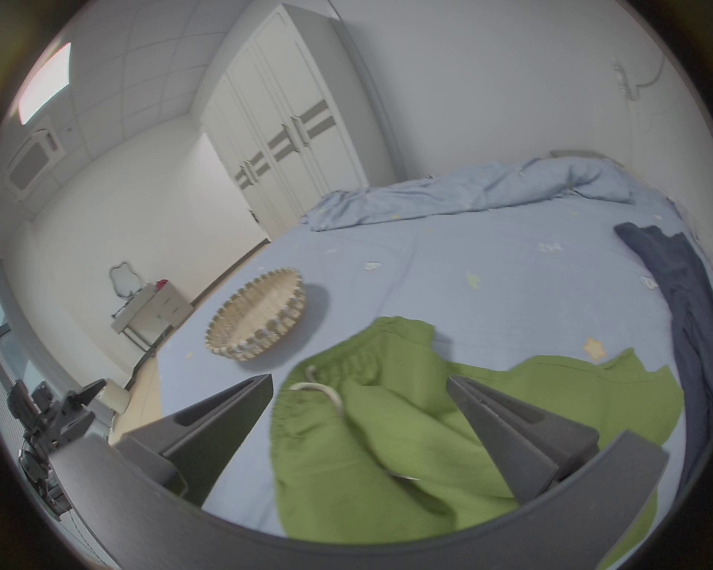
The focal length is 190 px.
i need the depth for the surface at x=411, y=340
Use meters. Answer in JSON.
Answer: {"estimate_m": 0.237}
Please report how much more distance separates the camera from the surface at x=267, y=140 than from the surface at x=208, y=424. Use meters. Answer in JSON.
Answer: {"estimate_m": 1.202}
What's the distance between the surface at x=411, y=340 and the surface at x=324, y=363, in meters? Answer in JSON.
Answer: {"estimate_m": 0.131}
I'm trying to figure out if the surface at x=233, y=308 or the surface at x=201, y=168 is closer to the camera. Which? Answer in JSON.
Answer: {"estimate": "surface at x=233, y=308"}
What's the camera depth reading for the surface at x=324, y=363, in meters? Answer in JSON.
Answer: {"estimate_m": 0.269}
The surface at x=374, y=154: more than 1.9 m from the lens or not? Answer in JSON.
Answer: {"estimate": false}
